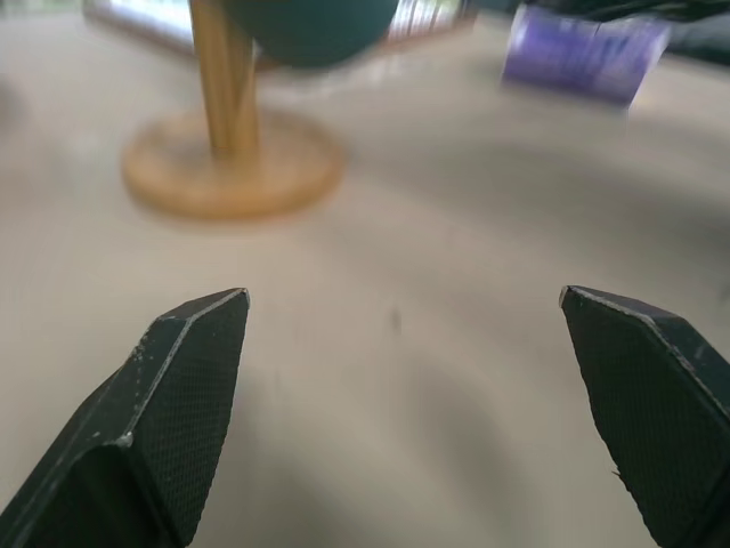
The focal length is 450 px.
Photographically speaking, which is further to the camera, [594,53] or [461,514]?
[594,53]

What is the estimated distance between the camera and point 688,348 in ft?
0.22

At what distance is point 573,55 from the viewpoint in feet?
1.28

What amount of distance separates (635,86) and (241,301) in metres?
0.42

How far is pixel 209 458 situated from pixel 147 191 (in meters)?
0.18

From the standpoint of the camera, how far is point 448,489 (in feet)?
0.39

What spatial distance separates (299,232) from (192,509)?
5.91 inches

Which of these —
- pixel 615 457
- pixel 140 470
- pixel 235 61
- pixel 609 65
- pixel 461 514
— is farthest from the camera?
pixel 609 65

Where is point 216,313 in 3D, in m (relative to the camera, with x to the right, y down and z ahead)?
(-0.027, 0.007, 0.083)

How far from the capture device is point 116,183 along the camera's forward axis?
9.13 inches

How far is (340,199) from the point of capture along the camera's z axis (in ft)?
0.76

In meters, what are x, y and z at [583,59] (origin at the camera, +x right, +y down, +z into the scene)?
(0.191, -0.189, 0.390)

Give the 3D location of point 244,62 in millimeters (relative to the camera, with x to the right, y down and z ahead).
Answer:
(-55, -98, 204)

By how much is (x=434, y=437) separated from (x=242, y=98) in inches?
6.97

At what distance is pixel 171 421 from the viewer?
64 millimetres

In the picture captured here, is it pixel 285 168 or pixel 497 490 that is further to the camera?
pixel 285 168

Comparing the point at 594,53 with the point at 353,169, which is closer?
the point at 353,169

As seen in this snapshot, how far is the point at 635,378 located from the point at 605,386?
1.0 cm

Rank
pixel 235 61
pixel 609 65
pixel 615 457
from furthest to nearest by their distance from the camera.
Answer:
1. pixel 609 65
2. pixel 235 61
3. pixel 615 457

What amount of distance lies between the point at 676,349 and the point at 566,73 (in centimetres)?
40.9

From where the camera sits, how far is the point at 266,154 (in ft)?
0.80

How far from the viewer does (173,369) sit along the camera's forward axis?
6.5 cm

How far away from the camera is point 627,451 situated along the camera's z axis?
0.248ft
